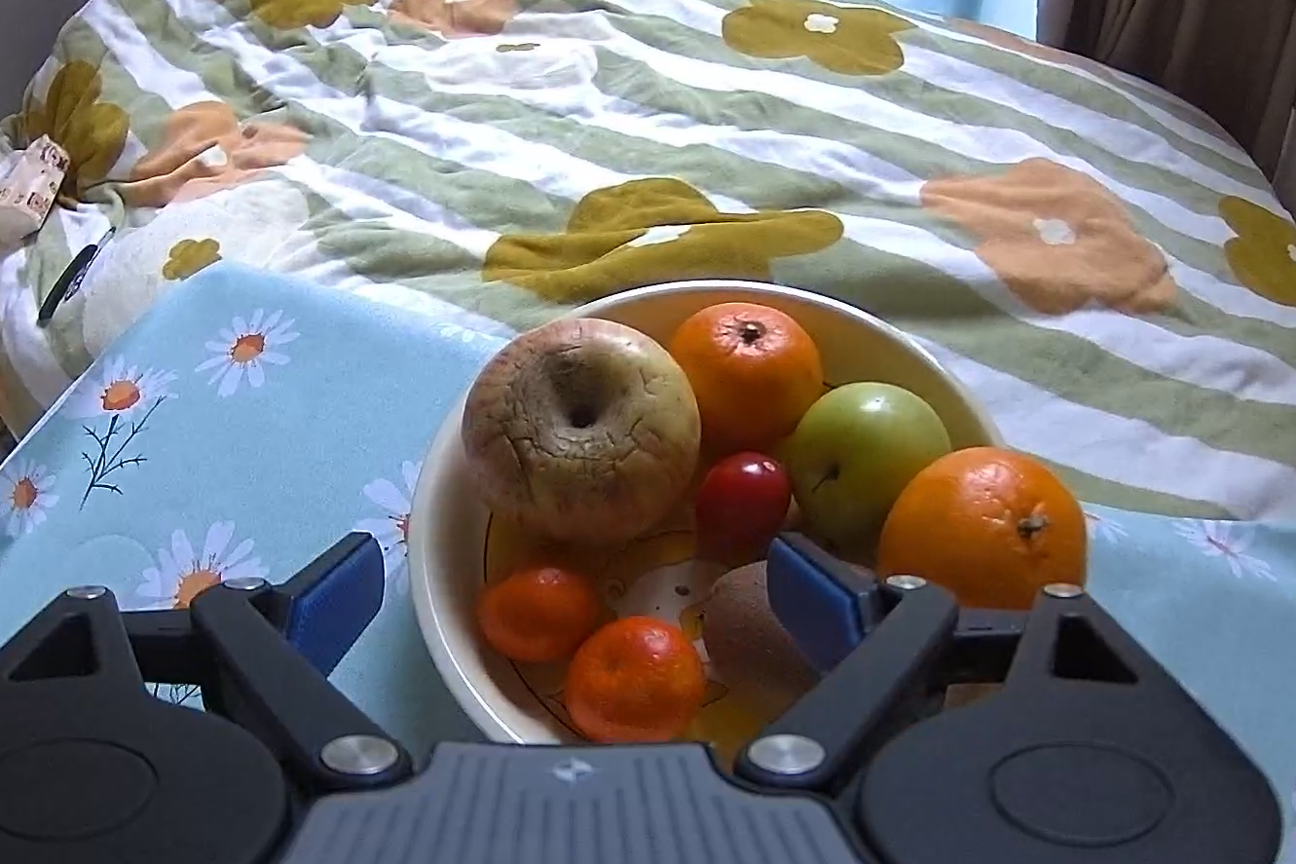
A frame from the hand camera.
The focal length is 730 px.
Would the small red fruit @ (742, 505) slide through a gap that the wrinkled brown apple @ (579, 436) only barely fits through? Yes
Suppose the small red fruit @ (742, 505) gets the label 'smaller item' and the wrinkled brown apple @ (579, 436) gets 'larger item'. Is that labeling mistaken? No
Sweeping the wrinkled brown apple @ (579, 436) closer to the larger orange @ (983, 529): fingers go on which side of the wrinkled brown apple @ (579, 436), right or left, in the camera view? Left
